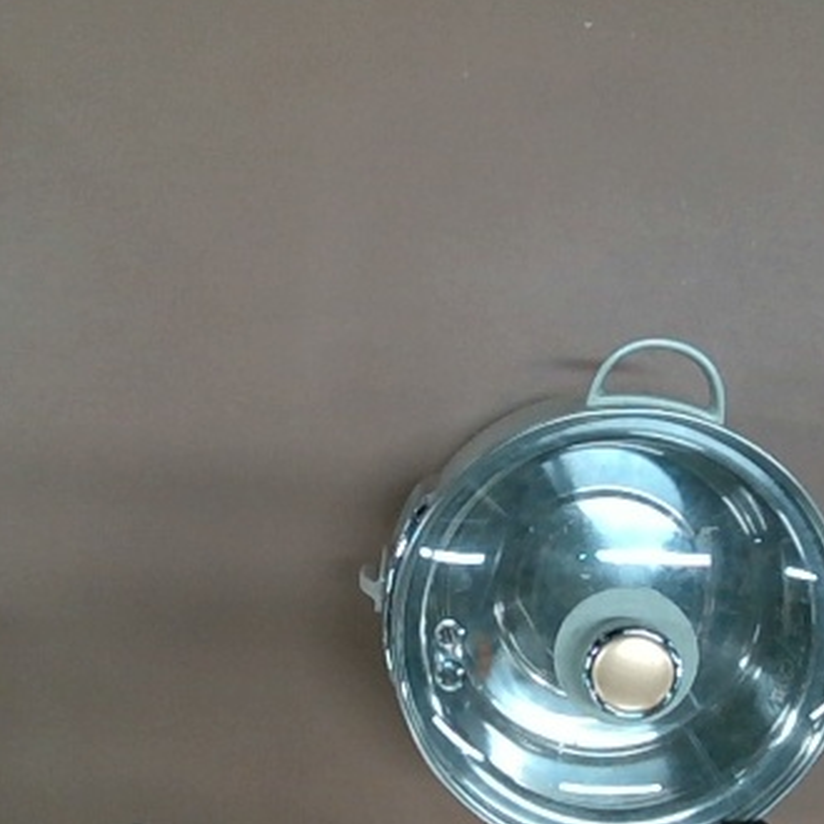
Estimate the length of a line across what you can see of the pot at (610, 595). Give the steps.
True span ~ 24.0 cm
Opposite edges: (420, 746), (814, 506)
Span in the image = sqrt((814 - 420)**2 + (746 - 506)**2) = 461 px
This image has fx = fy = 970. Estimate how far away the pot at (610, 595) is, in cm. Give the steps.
Depth = focal length * true span / span in the image = 970 * 24.0 / 461 = 50.5 cm
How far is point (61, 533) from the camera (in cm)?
63.7
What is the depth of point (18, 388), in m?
0.626
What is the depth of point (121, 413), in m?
0.627
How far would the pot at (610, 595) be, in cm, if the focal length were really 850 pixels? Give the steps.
Depth = focal length * true span / span in the image = 850 * 24.0 / 461 = 44.3 cm
